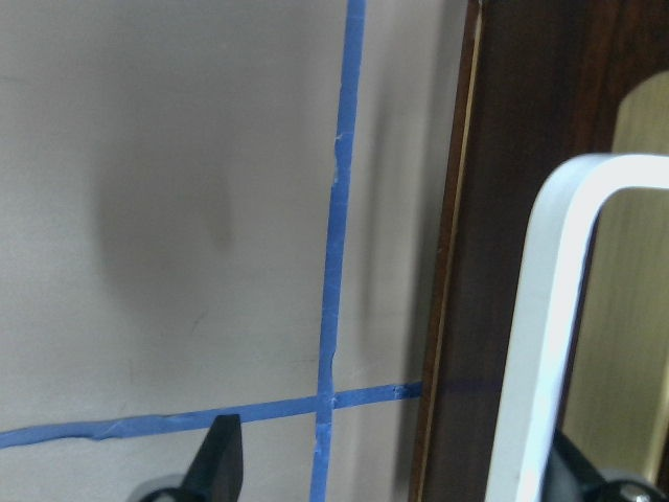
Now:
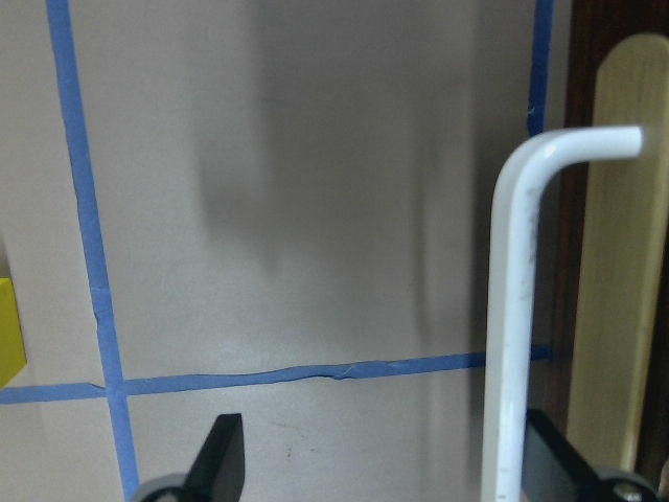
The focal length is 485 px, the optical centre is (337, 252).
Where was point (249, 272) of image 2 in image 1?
out of view
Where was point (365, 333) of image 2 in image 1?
[135, 380]
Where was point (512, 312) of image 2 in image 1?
moved
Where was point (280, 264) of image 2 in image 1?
[17, 290]
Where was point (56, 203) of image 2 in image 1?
out of view
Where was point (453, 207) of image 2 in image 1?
[250, 233]
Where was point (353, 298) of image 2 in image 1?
[121, 337]
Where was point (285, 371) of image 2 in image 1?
[21, 432]
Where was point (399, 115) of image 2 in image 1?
[187, 120]
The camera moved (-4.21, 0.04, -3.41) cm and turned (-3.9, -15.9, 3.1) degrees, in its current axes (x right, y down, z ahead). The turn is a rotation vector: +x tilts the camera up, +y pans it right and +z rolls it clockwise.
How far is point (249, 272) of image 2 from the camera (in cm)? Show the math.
In image 1: out of view, so can't triangulate
Depth by eye ≈ 26.9 cm
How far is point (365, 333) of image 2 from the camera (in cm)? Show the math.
In image 1: (135, 380)
Lens distortion: small
With the camera's turn undone = (135, 380) rotated by (3.9, 15.9, -3.1) degrees = (287, 344)
Parallax in x = 287 - 365 = -78 px
Pixels from centre = 287 - 337 = -50 px
Depth = (focal length × move right - pixels from centre × move ahead) / parallax = (485 × (-4.21) - (-50) × (-3.41)) / (-78) = (-2041.85 - 170.5) / (-78) = -2212.35 / (-78) = 28.4 cm
